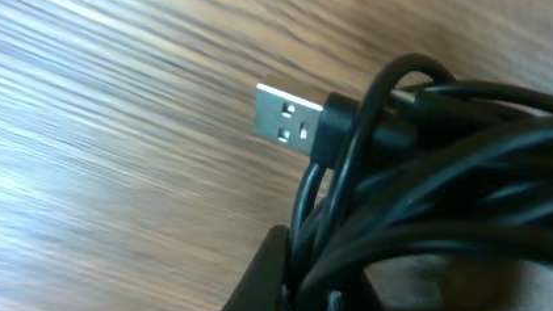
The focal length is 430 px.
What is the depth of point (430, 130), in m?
0.086
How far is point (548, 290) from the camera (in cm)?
12.1
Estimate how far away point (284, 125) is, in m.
0.094
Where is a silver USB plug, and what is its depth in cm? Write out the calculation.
Location: (289, 100)
Edges: (276, 142), (295, 82)
Apparent size = sqrt((295 - 276)^2 + (142 - 82)^2) = 63 px
Physical size: about 1.4 cm
Depth = focal length * physical size / apparent size = 430 * 1.4 / 63 = 9.6 cm
